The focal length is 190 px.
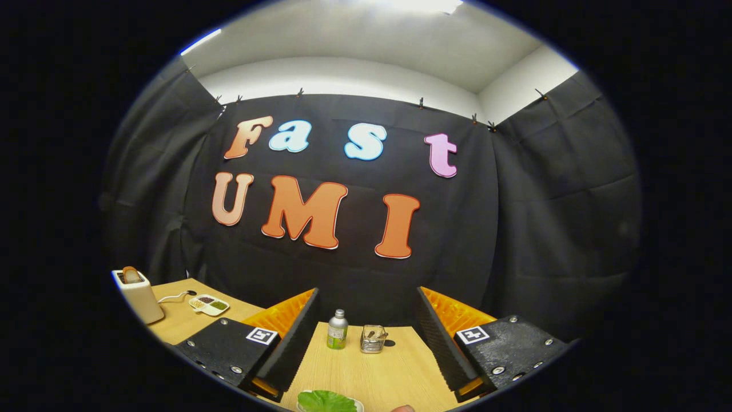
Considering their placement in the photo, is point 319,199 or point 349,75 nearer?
point 319,199

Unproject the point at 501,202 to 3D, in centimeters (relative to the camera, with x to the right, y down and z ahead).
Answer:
(75.6, -7.1, 89.9)

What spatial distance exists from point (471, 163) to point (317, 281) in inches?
41.84

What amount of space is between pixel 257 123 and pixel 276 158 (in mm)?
392

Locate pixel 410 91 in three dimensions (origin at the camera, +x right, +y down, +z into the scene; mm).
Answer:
(304, -1081, 1132)

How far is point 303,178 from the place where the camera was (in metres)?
0.822

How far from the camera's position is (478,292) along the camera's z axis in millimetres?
776

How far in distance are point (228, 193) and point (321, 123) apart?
2.209 feet

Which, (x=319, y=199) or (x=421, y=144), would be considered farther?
(x=421, y=144)

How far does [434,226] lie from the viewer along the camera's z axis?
32.26 inches

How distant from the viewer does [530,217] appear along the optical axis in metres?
0.723

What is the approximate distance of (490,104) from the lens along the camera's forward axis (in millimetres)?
1153

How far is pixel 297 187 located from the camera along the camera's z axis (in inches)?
31.82

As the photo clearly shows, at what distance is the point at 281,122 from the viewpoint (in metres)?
0.890

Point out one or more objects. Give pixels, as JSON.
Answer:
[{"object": "tray", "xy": [358, 405]}, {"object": "leafy greens", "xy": [326, 401]}, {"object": "toaster", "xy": [139, 297]}, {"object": "bread slice", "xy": [131, 275]}]

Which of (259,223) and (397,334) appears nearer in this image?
(397,334)

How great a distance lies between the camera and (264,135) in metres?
0.870

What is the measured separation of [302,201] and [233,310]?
0.642m
